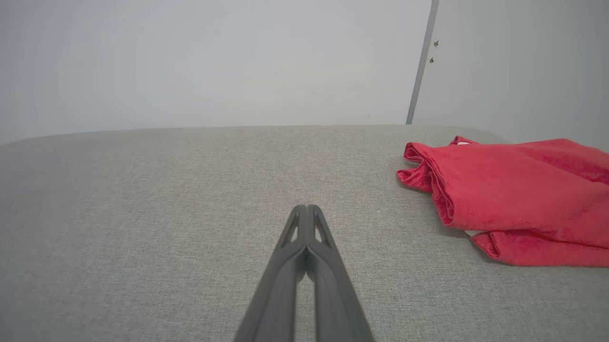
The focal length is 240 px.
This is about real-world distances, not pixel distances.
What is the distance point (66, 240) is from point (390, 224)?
31.3 cm

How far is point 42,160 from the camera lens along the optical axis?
369 mm

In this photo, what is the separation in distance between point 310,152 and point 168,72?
0.48 metres

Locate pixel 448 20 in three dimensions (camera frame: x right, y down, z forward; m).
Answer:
(0.347, -0.357, 0.541)

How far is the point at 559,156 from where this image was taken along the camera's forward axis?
0.24 meters

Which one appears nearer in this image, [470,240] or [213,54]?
[470,240]

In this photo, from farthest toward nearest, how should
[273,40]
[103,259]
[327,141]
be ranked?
[273,40] → [327,141] → [103,259]

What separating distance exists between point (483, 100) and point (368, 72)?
348 millimetres

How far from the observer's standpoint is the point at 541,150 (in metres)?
0.25

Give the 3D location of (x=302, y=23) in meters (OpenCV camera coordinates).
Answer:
(0.001, -0.328, 0.518)

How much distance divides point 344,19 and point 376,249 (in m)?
0.51

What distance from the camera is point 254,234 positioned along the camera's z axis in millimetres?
216

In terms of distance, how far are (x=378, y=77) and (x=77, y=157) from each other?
0.62 m

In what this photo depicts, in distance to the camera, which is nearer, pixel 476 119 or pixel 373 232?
pixel 373 232

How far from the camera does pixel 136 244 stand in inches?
8.33

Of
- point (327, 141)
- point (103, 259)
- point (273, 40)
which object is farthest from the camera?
point (273, 40)

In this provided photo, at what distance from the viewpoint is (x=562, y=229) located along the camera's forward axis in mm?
194

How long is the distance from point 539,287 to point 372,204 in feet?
0.46

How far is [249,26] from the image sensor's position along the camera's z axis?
52.2 centimetres

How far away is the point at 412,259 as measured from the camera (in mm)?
191

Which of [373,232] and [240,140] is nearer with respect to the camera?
[373,232]

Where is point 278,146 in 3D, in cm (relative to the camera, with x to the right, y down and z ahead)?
(-3.6, -3.7, 35.2)

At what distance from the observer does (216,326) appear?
160mm
